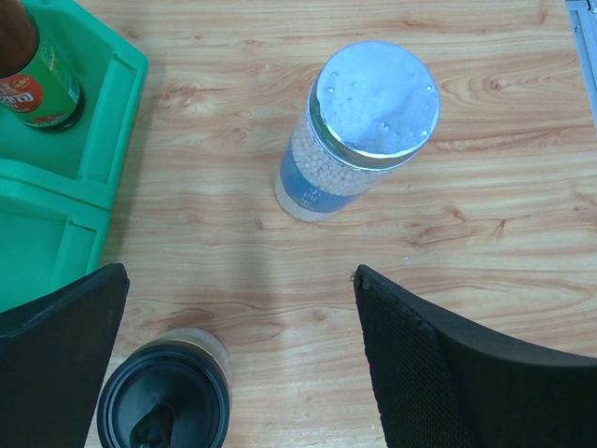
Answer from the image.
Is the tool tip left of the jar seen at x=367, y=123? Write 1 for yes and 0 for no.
1
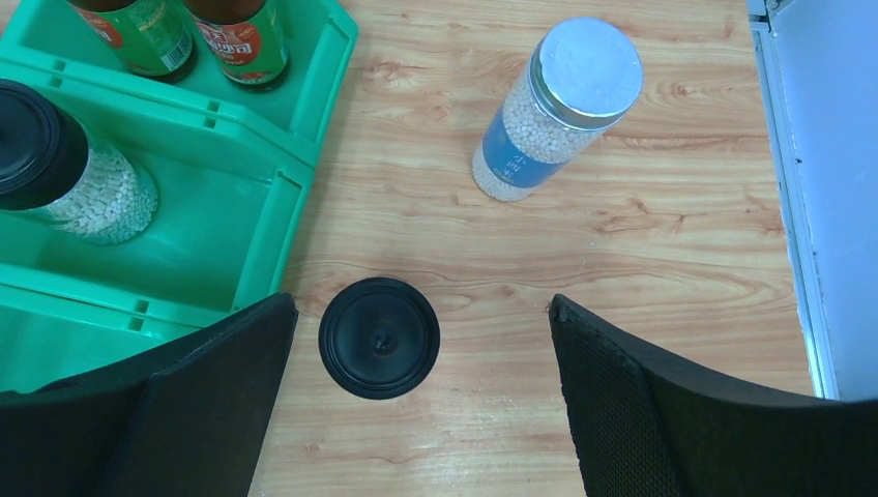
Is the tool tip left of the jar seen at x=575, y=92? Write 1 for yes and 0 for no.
1
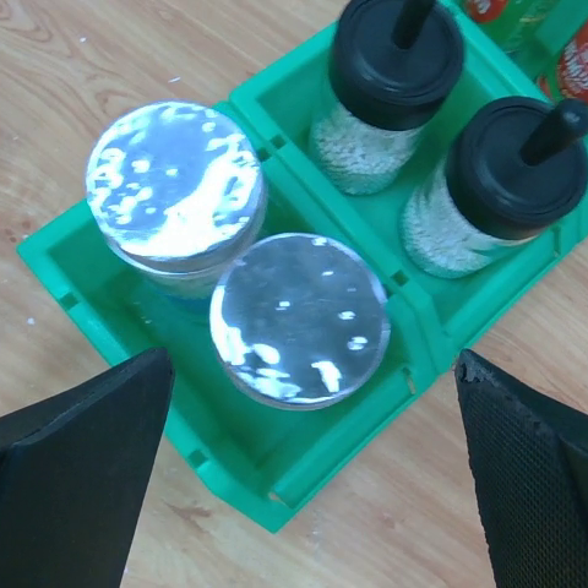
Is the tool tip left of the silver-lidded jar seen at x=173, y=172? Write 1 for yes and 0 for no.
0
